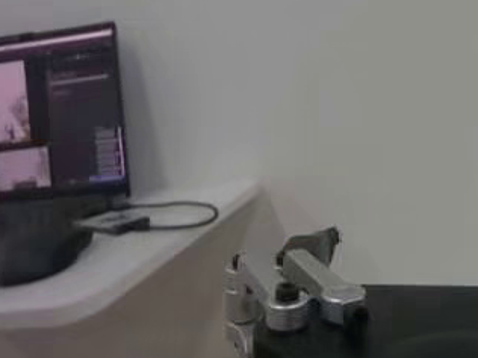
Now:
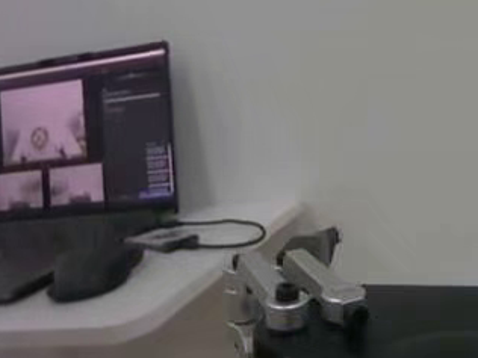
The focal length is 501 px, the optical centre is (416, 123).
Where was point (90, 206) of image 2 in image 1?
[36, 191]
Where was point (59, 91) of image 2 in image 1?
[0, 73]
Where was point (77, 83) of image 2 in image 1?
[19, 65]
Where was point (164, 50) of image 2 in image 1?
[111, 31]
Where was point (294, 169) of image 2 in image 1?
[248, 151]
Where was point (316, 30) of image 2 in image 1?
[269, 12]
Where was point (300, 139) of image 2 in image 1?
[254, 121]
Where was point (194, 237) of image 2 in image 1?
[145, 220]
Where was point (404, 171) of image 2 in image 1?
[358, 152]
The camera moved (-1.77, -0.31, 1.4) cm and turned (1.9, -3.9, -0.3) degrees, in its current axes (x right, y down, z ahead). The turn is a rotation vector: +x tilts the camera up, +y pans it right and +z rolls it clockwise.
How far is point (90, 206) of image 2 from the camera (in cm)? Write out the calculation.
Same point in image 1: (36, 191)
Lens distortion: too large to triangulate
Depth ≈ 74.1 cm
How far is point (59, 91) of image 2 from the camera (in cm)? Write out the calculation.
Same point in image 1: (0, 73)
Lens distortion: too large to triangulate
Depth ≈ 76.8 cm
